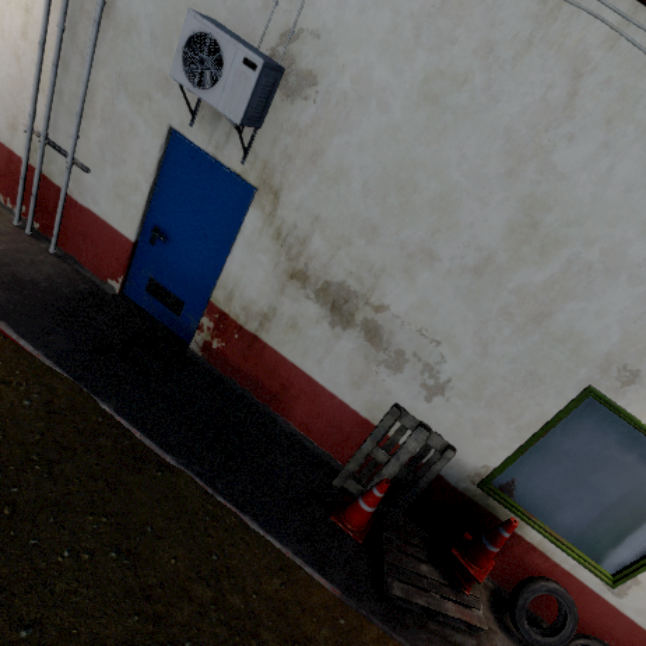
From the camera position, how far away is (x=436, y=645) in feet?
13.0

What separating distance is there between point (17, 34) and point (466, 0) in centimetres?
466

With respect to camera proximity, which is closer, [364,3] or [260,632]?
[260,632]

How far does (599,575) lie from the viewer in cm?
433

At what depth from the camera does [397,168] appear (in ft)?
13.1

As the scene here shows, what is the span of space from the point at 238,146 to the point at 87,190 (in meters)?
2.13

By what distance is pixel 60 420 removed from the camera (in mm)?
4081

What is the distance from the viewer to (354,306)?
4552mm

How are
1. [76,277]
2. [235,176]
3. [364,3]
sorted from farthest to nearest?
1. [76,277]
2. [235,176]
3. [364,3]

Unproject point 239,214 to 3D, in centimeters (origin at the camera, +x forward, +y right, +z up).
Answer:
(483, -86, 112)

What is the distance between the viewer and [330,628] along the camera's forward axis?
12.1 ft

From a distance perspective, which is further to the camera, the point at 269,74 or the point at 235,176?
the point at 235,176

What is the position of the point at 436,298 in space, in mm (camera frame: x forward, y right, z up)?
(4190, 1079, 219)

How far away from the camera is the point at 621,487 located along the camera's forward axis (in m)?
4.06

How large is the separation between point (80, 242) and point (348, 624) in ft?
17.2

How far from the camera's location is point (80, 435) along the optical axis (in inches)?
160

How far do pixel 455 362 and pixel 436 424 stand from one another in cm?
73

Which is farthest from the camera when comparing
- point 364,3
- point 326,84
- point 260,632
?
point 326,84

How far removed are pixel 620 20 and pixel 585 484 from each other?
3843 mm

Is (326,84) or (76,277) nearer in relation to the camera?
(326,84)

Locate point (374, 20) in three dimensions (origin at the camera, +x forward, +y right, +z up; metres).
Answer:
(3.74, 0.42, 2.39)

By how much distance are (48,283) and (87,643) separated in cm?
392

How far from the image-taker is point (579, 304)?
12.2ft
